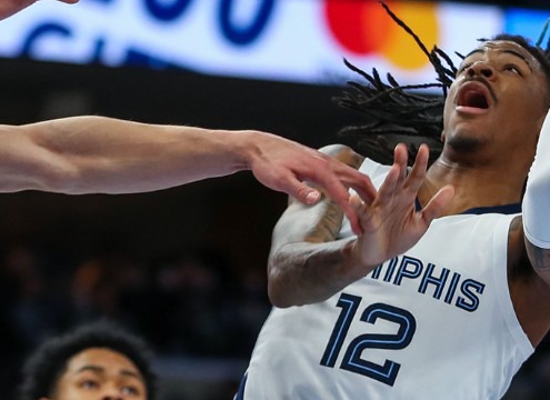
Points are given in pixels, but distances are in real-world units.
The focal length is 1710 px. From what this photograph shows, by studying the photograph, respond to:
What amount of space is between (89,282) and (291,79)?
8.06 ft

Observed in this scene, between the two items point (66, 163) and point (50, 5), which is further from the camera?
point (50, 5)

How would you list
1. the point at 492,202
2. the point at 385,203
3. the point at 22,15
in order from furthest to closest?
1. the point at 22,15
2. the point at 492,202
3. the point at 385,203

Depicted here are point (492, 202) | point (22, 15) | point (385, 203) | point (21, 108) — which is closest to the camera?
point (385, 203)

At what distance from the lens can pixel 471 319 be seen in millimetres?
4301

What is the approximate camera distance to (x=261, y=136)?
394cm

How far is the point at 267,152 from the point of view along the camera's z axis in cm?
391

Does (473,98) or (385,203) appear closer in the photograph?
(385,203)

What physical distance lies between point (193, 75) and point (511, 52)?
1104cm

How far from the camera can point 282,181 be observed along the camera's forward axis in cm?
381

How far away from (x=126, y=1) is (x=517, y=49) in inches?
389

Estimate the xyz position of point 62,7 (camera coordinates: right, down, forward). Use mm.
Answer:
(-1713, -1553, 13977)

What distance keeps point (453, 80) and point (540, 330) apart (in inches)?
32.6

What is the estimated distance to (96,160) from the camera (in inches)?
163

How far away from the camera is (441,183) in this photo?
4.61 meters

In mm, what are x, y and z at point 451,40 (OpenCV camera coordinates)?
(1561, -1406, 15144)

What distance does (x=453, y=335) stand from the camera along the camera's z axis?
4288mm

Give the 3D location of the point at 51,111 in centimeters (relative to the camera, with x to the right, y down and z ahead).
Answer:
(-227, -89, 1752)

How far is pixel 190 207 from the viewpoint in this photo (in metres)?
21.5

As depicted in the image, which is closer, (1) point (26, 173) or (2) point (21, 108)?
(1) point (26, 173)

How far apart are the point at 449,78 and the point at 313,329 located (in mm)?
1171

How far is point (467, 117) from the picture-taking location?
455 cm

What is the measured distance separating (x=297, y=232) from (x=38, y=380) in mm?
2507
